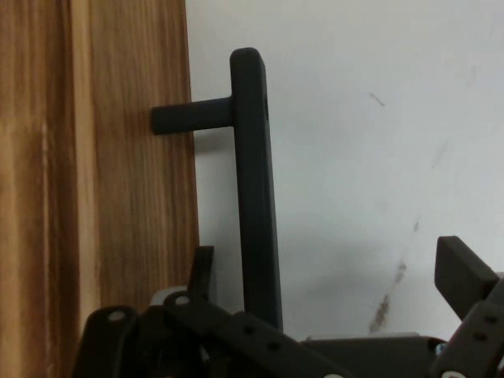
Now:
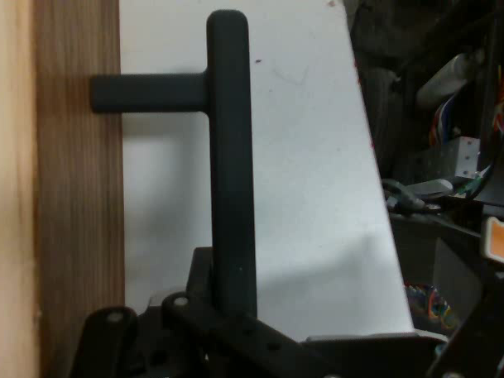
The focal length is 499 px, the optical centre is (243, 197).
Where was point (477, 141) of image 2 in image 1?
out of view
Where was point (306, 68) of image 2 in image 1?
out of view
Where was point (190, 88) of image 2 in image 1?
moved
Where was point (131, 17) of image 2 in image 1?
out of view
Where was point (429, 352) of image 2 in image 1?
on the gripper
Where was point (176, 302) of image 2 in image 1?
on the gripper
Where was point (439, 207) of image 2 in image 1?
out of view
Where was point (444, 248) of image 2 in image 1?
moved
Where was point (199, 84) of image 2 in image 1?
moved
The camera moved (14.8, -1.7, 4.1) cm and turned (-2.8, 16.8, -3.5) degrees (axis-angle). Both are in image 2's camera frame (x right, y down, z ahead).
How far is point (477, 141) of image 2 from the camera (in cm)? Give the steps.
In image 1: out of view, so can't triangulate
Estimated depth: about 50.2 cm
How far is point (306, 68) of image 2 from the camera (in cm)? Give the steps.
In image 1: out of view, so can't triangulate
Estimated depth: about 24.1 cm
